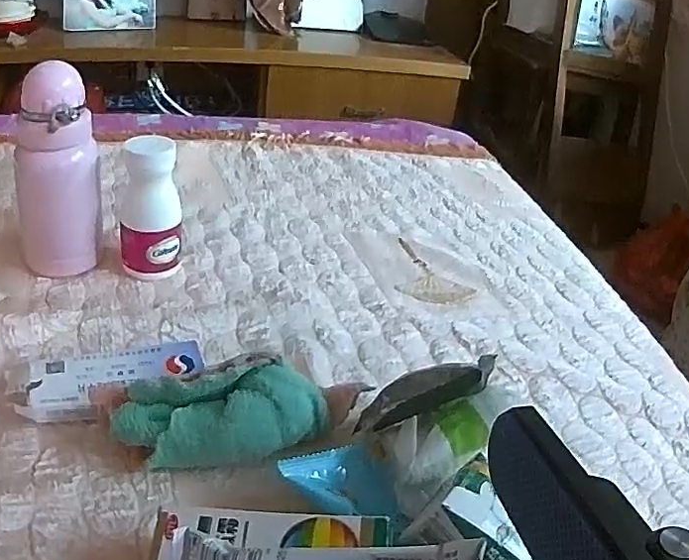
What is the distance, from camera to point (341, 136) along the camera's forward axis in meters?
0.809

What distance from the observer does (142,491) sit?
302 millimetres

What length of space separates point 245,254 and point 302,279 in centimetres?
6.0

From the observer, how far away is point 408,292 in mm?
509

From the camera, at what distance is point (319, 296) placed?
1.586 ft

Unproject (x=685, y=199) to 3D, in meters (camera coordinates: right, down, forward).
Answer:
(1.030, -0.218, 1.611)

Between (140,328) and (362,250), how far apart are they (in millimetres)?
225

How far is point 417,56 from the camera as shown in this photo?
155.7cm

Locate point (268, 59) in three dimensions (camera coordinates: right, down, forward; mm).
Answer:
(-177, -542, 1430)

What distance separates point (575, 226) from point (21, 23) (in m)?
1.564

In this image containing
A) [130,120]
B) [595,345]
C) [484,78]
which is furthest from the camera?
[484,78]

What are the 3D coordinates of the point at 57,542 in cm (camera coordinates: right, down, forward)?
(-13.8, 13.5, 26.2)

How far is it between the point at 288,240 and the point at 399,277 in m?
0.106

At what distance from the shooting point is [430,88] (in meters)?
1.553

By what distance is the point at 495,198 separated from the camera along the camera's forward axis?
70.3 cm

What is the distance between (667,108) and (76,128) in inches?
66.35

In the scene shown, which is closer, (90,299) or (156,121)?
(90,299)

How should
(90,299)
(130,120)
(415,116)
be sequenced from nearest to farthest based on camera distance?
1. (90,299)
2. (130,120)
3. (415,116)

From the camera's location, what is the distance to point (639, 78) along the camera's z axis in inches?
59.32

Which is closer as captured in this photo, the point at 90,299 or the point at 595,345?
the point at 90,299

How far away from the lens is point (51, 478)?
29.4 centimetres

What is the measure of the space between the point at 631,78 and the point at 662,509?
1477 mm

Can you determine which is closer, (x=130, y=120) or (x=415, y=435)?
(x=415, y=435)
